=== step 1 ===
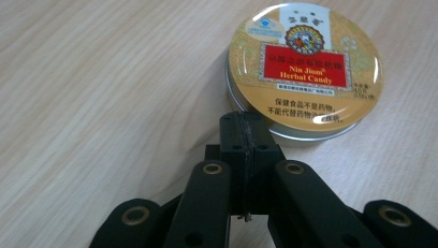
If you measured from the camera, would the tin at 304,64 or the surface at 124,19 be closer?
the tin at 304,64

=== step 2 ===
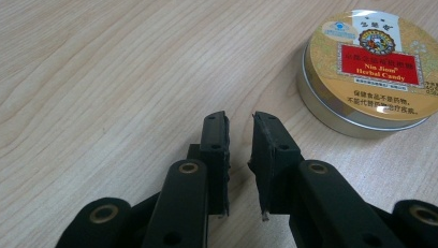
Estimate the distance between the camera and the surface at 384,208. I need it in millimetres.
110 millimeters

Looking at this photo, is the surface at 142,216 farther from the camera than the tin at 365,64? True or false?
false

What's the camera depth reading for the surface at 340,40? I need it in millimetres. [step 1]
110 millimeters

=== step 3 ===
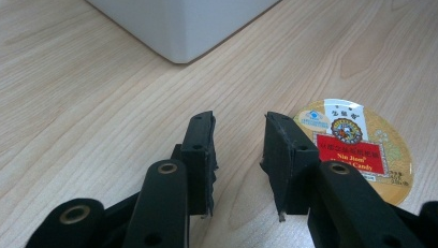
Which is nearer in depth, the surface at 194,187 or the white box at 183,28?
the surface at 194,187

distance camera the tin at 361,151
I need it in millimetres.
129 millimeters

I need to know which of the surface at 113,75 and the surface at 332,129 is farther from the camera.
the surface at 113,75

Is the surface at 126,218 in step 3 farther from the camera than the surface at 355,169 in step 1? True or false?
false

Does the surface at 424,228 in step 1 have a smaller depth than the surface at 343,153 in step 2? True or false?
true

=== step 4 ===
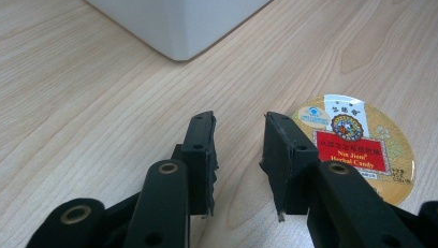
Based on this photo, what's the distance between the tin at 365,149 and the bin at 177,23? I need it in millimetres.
131 millimeters

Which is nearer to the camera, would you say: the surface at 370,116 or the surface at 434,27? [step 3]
the surface at 370,116

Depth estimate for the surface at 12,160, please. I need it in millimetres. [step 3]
139 millimeters

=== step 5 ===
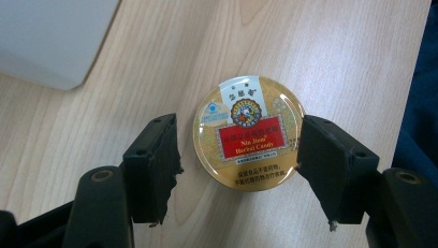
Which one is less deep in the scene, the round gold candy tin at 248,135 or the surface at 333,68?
the round gold candy tin at 248,135

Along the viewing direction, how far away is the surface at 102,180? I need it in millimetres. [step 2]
115 millimeters

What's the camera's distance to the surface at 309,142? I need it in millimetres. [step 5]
96 millimeters

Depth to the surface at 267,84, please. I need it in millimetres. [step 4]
175 millimeters

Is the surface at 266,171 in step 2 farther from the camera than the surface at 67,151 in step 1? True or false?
false

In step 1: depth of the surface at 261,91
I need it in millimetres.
99 millimeters

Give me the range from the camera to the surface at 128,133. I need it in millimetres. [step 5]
162 millimeters

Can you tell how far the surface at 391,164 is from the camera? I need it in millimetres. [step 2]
118 millimeters

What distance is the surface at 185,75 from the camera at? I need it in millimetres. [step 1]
128 millimeters

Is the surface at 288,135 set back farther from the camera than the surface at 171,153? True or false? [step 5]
true

